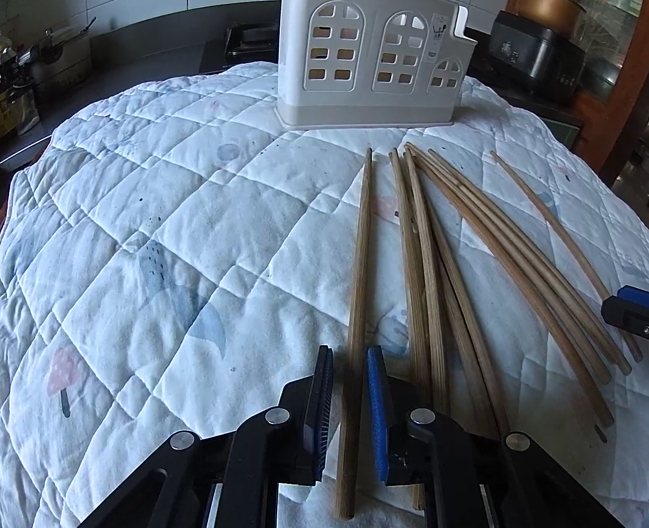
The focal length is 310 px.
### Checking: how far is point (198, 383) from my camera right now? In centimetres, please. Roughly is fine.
Approximately 12 cm.

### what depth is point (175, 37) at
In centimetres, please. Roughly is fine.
I'd estimate 66 cm.

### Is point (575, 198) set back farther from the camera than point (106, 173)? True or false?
true

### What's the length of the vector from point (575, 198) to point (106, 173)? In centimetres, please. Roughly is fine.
I'd say 46 cm.

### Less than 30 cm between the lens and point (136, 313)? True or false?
true

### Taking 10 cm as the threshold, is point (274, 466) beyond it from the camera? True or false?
false

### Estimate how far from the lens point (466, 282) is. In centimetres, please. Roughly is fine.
I'd say 16 cm.

